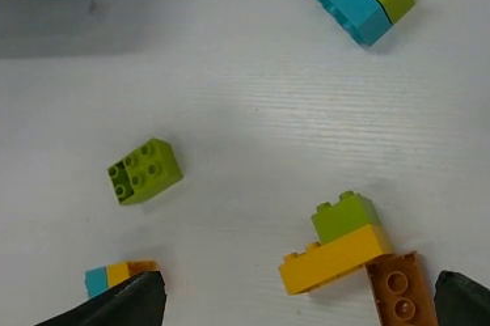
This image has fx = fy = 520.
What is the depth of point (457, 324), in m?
0.127
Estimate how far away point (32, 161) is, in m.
0.440
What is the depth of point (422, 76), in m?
0.320
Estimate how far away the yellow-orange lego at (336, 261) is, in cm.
30.3
